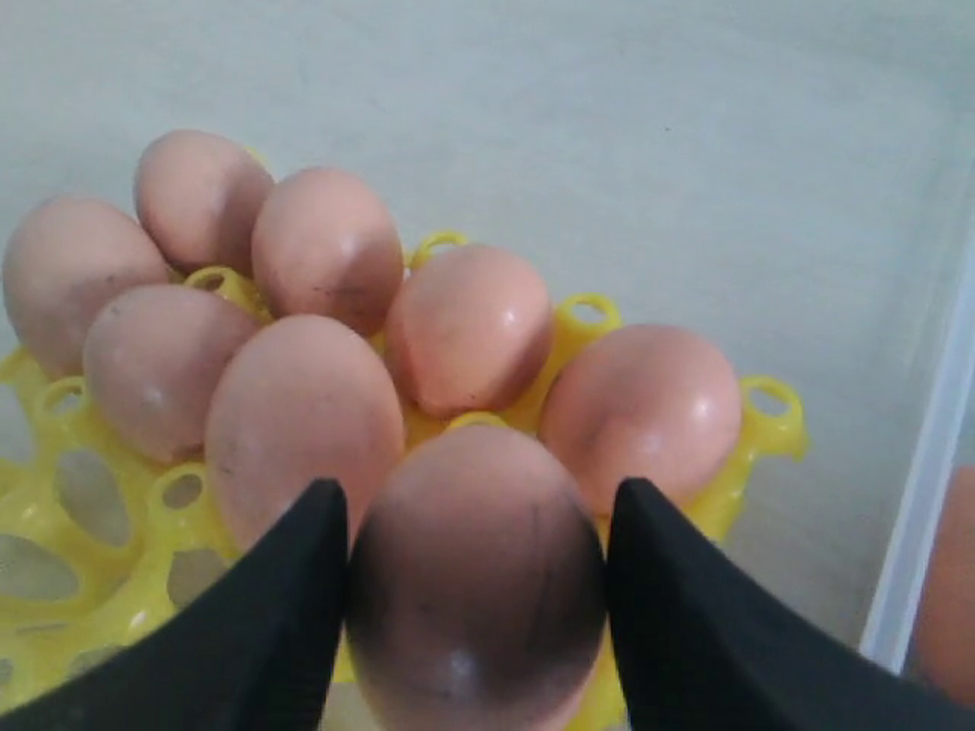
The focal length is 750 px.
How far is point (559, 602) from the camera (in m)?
0.10
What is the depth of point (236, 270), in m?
0.22
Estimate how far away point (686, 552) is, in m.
0.09
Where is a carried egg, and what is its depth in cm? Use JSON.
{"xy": [476, 611], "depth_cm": 9.6}
